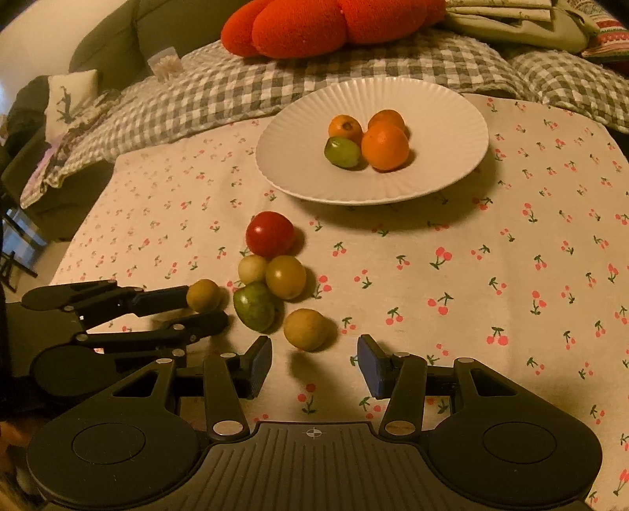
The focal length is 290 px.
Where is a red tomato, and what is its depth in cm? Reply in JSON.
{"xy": [269, 231], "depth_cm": 21.8}
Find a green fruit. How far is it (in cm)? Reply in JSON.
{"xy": [341, 151], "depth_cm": 24.4}
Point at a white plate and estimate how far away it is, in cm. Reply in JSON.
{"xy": [446, 126], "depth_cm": 23.2}
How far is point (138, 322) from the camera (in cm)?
23.9
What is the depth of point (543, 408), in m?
0.052
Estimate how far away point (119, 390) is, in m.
0.064
